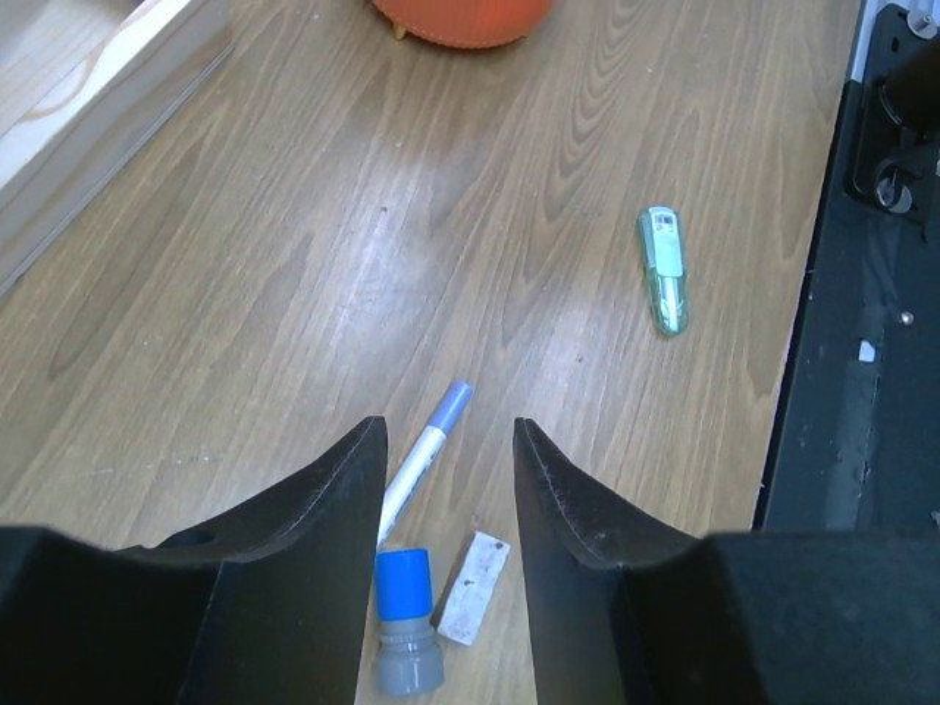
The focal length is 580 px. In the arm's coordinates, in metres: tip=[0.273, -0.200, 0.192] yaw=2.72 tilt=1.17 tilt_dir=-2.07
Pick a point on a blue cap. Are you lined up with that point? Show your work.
Blue cap: at (403, 572)
Spot straight below the gripper: (403, 482)
Offset right in the picture ≈ 0.000 m
Offset up in the picture ≈ -0.044 m
Picture right, in the arm's axes = (cos(yaw), sin(yaw)) = (cos(2.72), sin(2.72)) = (-0.912, 0.409)
Picture up, in the arm's axes = (-sin(yaw), cos(yaw)) = (-0.409, -0.912)
Move = offset right · picture right + offset up · picture up = 0.000 · (-0.912, 0.409) + (-0.044) · (-0.409, -0.912) = (0.018, 0.040) m
Goal = tip + move = (0.273, -0.200) + (0.018, 0.040) = (0.291, -0.160) m
Distance to move = √(0.018² + 0.040²) = 0.044 m
Lined up (within 0.02 m)? 0.044 ≥ 0.02, so no
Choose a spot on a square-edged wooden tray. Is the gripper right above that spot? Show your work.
Square-edged wooden tray: at (96, 72)
Spot straight below the gripper: (403, 482)
Offset right in the picture ≈ -0.160 m
Offset up in the picture ≈ 0.188 m
Picture right, in the arm's axes = (cos(yaw), sin(yaw)) = (cos(2.72), sin(2.72)) = (-0.912, 0.409)
Picture up, in the arm's axes = (-sin(yaw), cos(yaw)) = (-0.409, -0.912)
Move = offset right · picture right + offset up · picture up = -0.160 · (-0.912, 0.409) + 0.188 · (-0.409, -0.912) = (0.069, -0.237) m
Goal = tip + move = (0.273, -0.200) + (0.069, -0.237) = (0.342, -0.437) m
Distance to move = √(0.069² + (-0.237)²) = 0.247 m
Lined up (within 0.02 m)? 0.247 ≥ 0.02, so no
